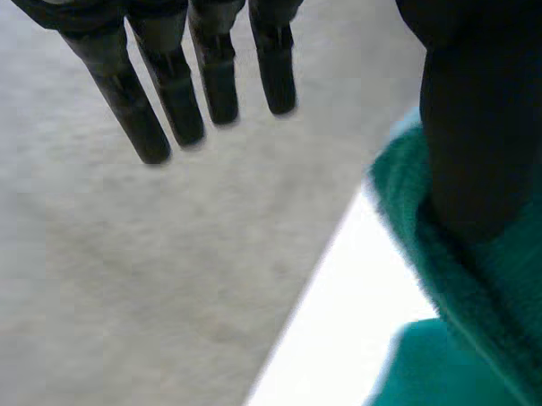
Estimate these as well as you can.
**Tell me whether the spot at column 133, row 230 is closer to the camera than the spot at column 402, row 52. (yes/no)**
yes

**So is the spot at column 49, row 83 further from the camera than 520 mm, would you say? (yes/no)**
yes

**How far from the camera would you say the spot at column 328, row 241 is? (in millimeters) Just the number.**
849

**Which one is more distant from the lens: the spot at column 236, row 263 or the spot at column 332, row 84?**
spot at column 332, row 84

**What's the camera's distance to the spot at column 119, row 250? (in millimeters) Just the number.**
678

